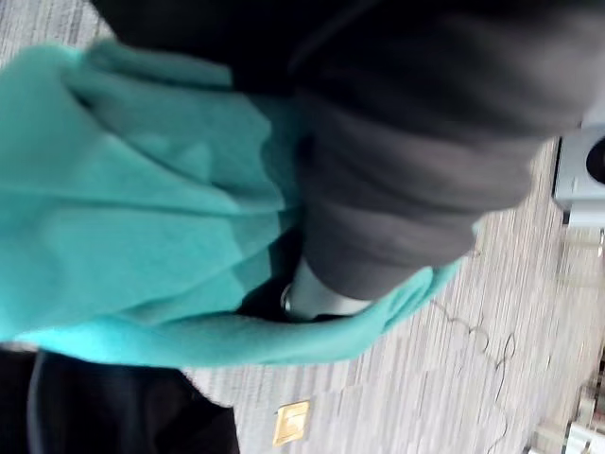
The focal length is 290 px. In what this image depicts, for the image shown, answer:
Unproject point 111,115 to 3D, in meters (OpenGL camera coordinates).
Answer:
(-0.052, 0.031, -0.074)

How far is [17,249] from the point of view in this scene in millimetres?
68

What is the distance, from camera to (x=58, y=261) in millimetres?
70

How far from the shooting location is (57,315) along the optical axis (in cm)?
7.3

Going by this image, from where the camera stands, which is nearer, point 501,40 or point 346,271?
point 501,40

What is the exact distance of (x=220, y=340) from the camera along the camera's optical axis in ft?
0.265

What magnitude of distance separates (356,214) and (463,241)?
0.098 feet

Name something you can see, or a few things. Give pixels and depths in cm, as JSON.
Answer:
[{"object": "teal cloth", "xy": [142, 218], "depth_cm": 7.3}]

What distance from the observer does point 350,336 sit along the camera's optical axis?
0.086 m

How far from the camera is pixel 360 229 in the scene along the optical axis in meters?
0.067

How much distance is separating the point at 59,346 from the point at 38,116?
0.062 meters

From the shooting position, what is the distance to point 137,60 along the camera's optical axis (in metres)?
0.070

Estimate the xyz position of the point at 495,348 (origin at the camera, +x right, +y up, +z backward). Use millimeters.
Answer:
(981, -594, -1513)

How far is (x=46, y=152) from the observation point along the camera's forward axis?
7.0 centimetres

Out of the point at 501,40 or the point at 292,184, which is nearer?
the point at 501,40

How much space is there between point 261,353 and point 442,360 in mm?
1356

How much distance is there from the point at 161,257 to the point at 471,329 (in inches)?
60.84
